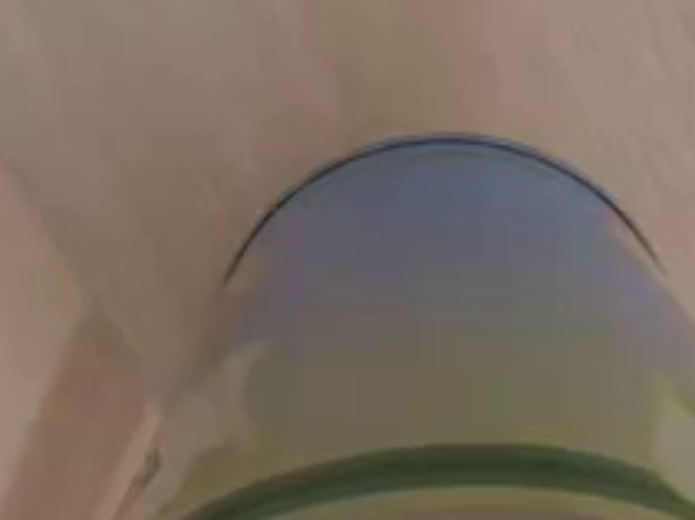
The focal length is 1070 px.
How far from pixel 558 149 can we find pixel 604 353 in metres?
0.101

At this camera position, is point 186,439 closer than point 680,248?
Yes

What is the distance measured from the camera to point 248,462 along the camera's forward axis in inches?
3.14

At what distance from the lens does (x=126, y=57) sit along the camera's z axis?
16.9cm

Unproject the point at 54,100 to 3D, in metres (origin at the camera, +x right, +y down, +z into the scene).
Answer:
(-0.045, -0.024, 0.167)

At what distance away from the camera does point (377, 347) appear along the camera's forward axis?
9.4cm

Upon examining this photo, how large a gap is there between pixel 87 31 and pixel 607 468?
12.1cm

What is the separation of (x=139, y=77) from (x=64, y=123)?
0.014m

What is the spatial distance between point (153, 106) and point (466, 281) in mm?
79

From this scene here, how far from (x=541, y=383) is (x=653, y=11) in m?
0.126

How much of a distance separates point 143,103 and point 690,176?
99mm

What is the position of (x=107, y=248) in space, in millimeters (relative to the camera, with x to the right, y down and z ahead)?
(-38, -1, 171)

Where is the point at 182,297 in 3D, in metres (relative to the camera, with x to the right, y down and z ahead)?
(-0.027, 0.007, 0.175)

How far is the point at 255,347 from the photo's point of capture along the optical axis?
0.105 metres

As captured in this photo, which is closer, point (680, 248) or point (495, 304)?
point (495, 304)

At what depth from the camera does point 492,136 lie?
18.7 centimetres

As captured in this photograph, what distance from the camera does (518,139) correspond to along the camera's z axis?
0.619 ft

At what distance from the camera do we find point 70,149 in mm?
168

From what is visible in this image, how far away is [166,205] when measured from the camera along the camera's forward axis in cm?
17.3

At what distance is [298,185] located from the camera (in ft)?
0.587
